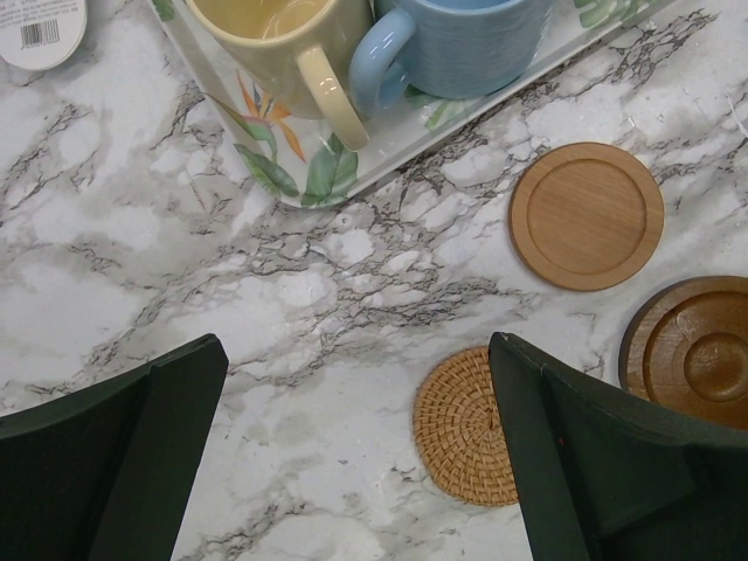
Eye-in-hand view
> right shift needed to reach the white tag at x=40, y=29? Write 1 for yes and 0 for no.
0
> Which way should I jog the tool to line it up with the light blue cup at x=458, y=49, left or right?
right
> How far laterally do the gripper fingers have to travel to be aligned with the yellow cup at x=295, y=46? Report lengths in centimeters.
2.9 left
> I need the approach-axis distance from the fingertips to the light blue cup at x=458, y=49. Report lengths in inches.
6.0
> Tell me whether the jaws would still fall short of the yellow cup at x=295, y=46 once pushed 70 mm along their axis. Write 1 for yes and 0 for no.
1
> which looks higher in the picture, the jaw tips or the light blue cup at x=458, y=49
the light blue cup at x=458, y=49
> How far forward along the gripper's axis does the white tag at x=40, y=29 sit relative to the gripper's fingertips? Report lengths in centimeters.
24.0
